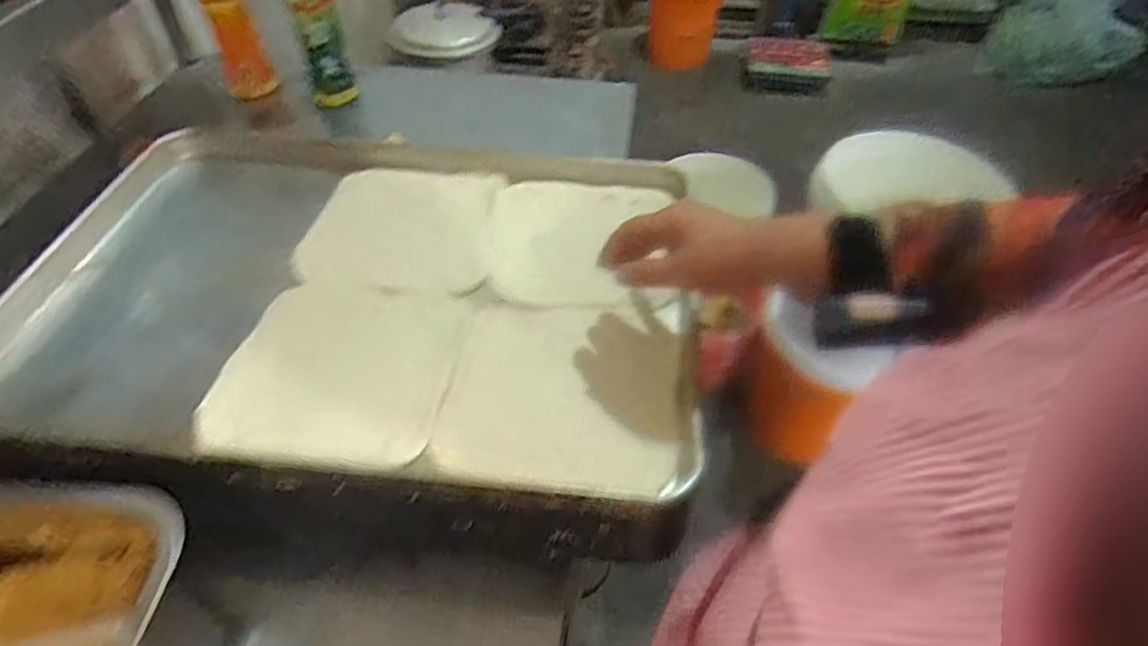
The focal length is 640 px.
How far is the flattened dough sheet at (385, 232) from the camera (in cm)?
65.0
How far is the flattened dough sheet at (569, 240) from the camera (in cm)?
64.8
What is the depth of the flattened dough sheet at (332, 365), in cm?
52.5
